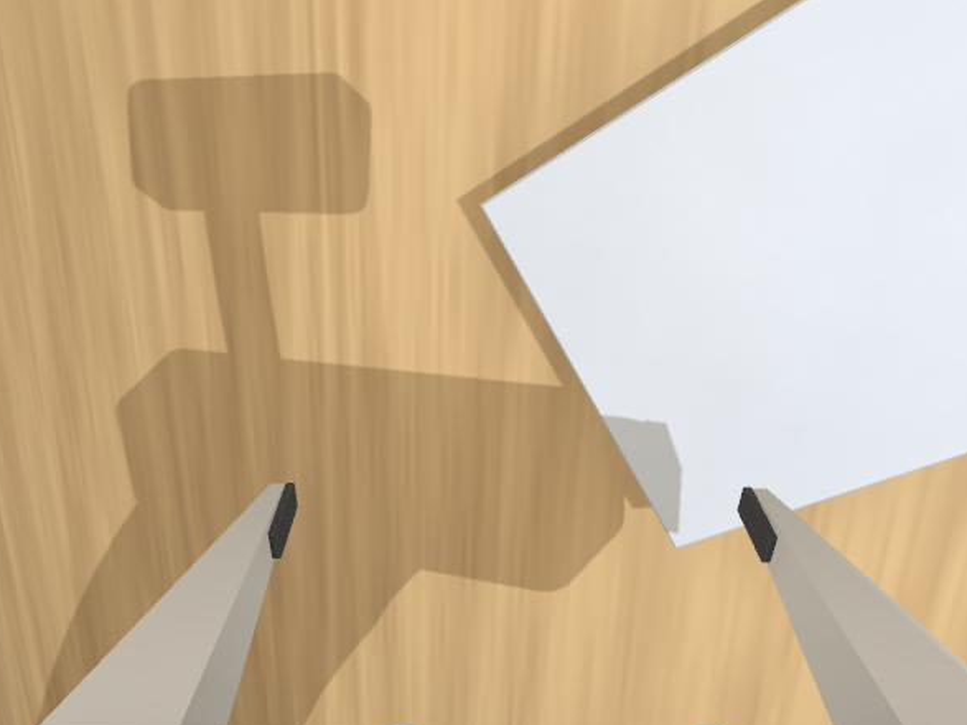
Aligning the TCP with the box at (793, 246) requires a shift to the right.
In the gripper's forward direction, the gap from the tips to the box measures 0.04 m.
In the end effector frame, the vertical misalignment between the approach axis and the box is 0.04 m up.
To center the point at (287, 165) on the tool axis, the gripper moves 0.07 m to the left and 0.04 m up.
